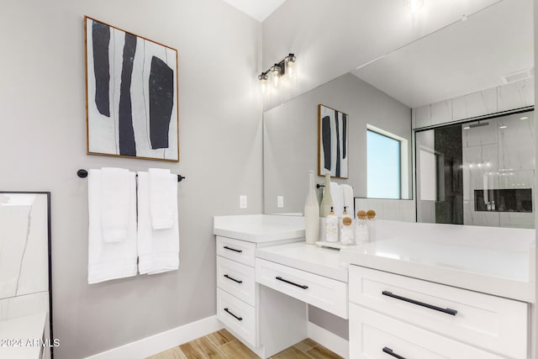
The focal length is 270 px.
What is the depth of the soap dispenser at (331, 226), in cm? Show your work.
Edge pixels: (331, 206), (332, 242)
Physical span ≈ 23.9 cm
Span in the image = √((332 - 331)² + (242 - 206)²) = 36 px
Depth = focal length · physical span / span in the image = 270 · 23.9 / 36 = 179.2 cm
